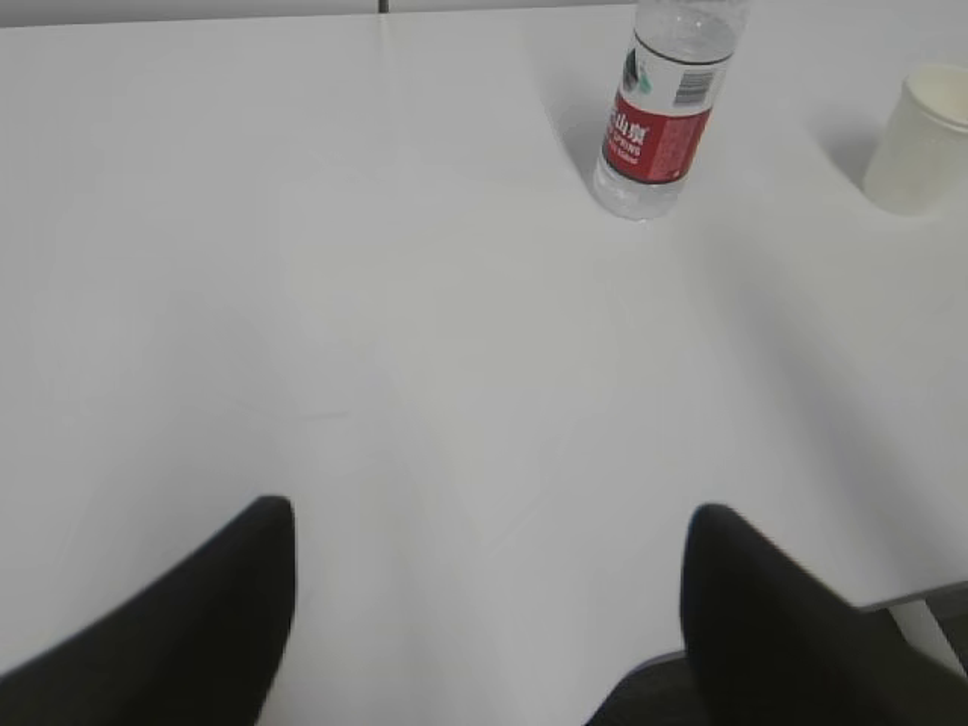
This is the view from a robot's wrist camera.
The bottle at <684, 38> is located 13.5 inches from the end effector's fingertips.
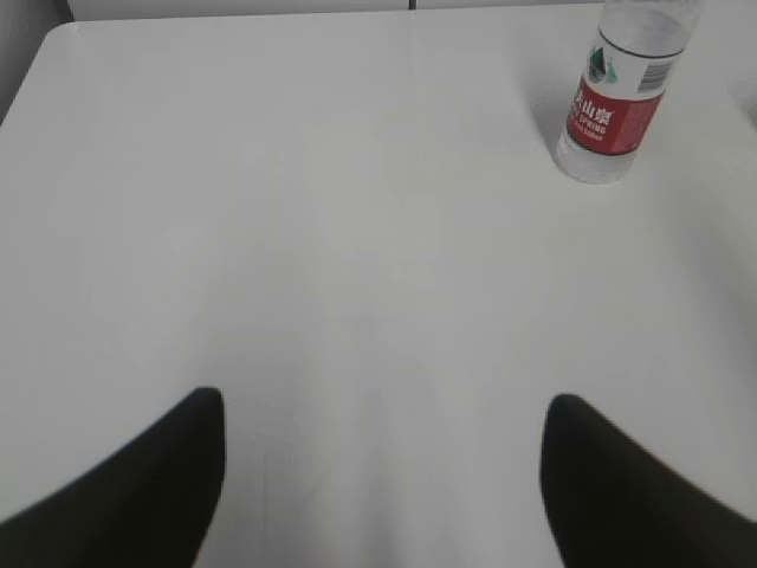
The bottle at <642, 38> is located 13.8 inches from the end effector's fingertips.
